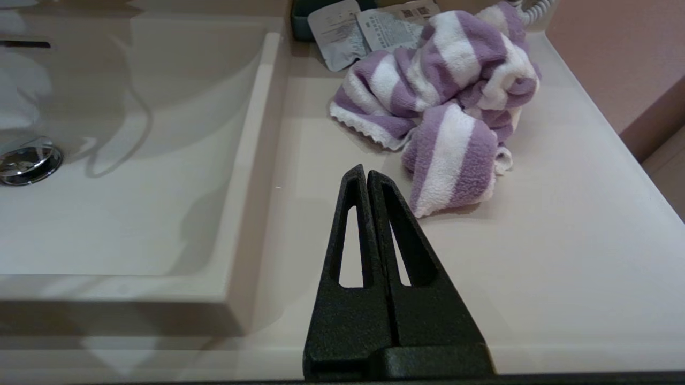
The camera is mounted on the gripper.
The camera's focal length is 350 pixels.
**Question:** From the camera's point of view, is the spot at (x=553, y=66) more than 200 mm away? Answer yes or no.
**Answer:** yes

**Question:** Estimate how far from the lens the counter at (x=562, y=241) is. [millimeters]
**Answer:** The camera is 284 mm from the counter at (x=562, y=241).

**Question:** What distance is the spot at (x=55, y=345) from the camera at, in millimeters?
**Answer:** 231 mm, roughly.

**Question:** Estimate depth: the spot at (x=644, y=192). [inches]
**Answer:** I'd estimate 12.5 in.

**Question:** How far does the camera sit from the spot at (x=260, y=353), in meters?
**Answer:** 0.227 m, roughly.

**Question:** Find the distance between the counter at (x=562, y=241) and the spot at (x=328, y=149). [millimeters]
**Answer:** Looks like 220 mm.

